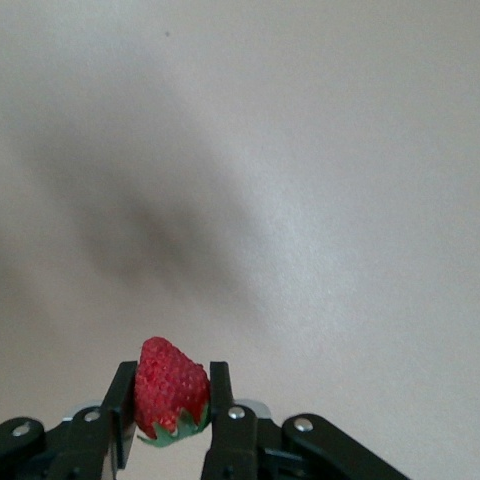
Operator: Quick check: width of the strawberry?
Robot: 26 millimetres.
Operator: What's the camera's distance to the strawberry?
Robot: 133 millimetres.
